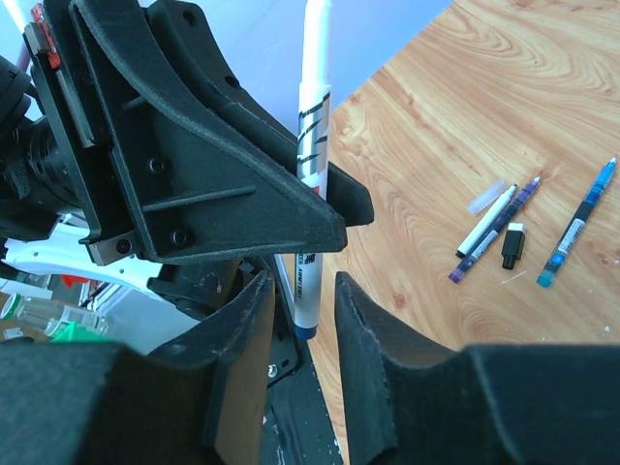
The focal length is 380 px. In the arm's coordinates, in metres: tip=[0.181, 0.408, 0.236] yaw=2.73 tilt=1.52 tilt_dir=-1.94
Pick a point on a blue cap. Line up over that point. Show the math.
Blue cap: pixel (304, 333)
Going straight down, the gripper lands at: (290, 279)
Gap right in the image ≈ 0.000 m
Gap up in the image ≈ -0.020 m
Image right, in the arm's axes = (cos(yaw), sin(yaw)) = (cos(2.73), sin(2.73)) = (-0.916, 0.400)
Image up, in the arm's axes = (-sin(yaw), cos(yaw)) = (-0.400, -0.916)
Move = gap right × image right + gap up × image up = 0.000 × (-0.916, 0.400) + (-0.020) × (-0.400, -0.916) = (0.008, 0.018) m
Target = tip + move = (0.181, 0.408) + (0.008, 0.018) = (0.189, 0.426) m
Distance to move = √(0.008² + 0.018²) = 0.01970 m
Lined up before the move (within 0.02 m)? 0.01970 < 0.02, so yes
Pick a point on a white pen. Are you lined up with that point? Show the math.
White pen: pixel (502, 201)
Going straight down, the gripper lands at: (290, 279)
Gap right in the image ≈ 0.072 m
Gap up in the image ≈ 0.152 m
Image right, in the arm's axes = (cos(yaw), sin(yaw)) = (cos(2.73), sin(2.73)) = (-0.916, 0.400)
Image up, in the arm's axes = (-sin(yaw), cos(yaw)) = (-0.400, -0.916)
Move = gap right × image right + gap up × image up = 0.072 × (-0.916, 0.400) + 0.152 × (-0.400, -0.916) = (-0.127, -0.110) m
Target = tip + move = (0.181, 0.408) + (-0.127, -0.110) = (0.054, 0.298) m
Distance to move = √((-0.127)² + (-0.110)²) = 0.168 m
Lined up (within 0.02 m)? 0.168 ≥ 0.02, so no
